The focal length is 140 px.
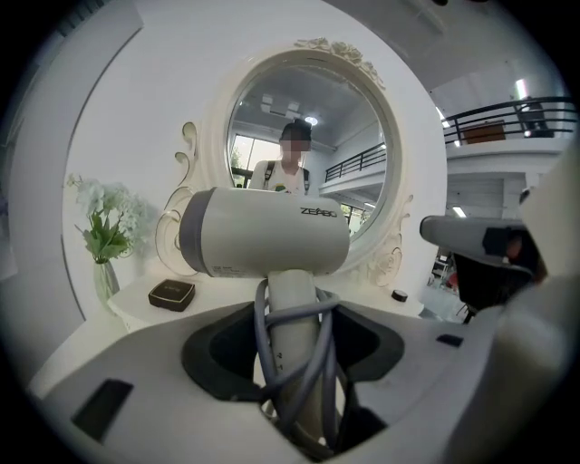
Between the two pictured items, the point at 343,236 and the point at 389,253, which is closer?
the point at 343,236

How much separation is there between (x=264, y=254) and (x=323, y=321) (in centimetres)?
5.4

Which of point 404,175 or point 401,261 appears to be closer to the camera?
point 404,175

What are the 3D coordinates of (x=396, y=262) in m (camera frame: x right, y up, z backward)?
(0.343, -0.094, -0.378)

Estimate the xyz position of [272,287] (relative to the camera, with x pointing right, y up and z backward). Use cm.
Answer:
(-1.2, -3.4, -8.1)

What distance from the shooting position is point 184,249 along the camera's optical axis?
0.240 feet

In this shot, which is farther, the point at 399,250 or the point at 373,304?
the point at 399,250

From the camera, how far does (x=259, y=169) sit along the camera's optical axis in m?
0.763

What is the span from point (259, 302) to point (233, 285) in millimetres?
228

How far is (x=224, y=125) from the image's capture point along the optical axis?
7.81 inches

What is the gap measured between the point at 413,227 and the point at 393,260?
15.8 centimetres

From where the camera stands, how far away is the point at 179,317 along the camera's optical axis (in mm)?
156

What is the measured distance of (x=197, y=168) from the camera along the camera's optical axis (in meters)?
0.205

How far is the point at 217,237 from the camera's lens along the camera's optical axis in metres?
0.071

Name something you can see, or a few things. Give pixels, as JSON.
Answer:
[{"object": "grey cord", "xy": [262, 335]}]

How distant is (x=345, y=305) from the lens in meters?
0.073

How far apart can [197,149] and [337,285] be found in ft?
1.443

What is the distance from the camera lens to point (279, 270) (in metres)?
0.086
